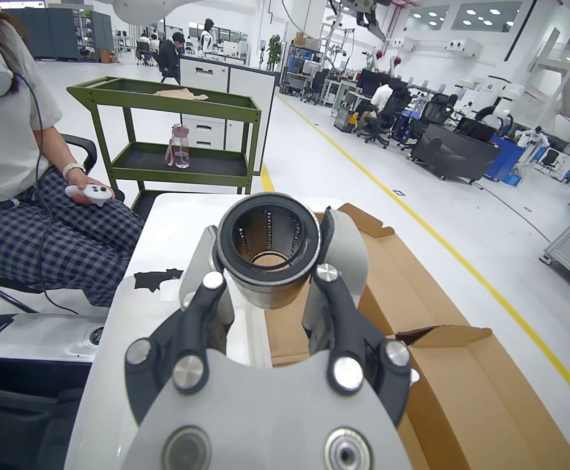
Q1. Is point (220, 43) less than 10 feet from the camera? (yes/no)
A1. No.

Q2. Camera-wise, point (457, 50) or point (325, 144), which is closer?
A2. Point (325, 144).

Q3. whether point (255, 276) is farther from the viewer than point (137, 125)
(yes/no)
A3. No.

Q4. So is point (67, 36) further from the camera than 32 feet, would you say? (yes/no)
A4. No.

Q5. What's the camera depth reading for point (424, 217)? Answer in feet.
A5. 6.8 feet.

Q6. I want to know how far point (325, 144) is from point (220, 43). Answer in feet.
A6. 14.8 feet.

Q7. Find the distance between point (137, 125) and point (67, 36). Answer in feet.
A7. 15.6 feet.

